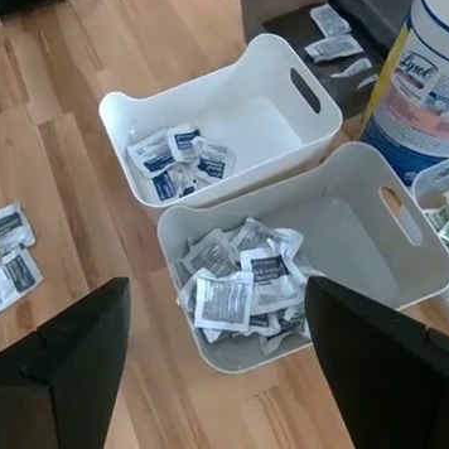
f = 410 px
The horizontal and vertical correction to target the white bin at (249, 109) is 6.1 centimetres right and 1.3 centimetres up.
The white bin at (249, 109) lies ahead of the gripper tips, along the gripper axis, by 37.9 centimetres.
